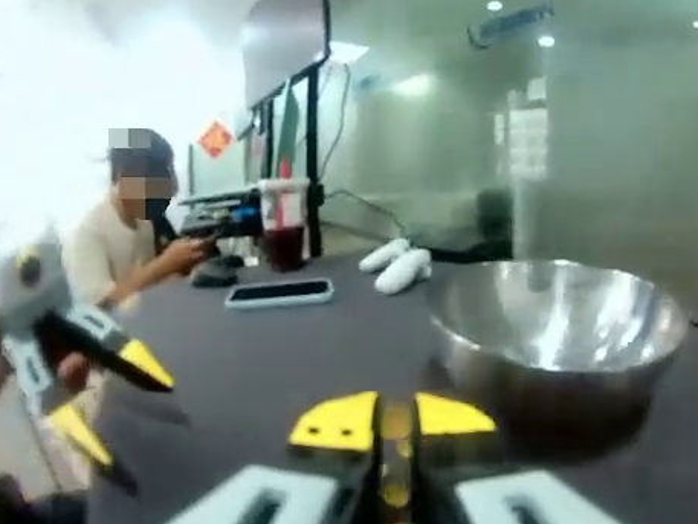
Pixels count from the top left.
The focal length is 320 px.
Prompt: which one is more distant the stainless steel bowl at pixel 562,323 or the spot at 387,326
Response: spot at 387,326

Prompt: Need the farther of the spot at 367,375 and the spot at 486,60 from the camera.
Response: spot at 486,60

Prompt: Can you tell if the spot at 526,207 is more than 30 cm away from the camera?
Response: Yes

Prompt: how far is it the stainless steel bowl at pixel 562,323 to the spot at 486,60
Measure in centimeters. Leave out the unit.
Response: 65.5

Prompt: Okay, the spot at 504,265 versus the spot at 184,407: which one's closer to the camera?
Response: spot at 184,407

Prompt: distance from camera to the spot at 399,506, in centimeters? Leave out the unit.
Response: 14.3

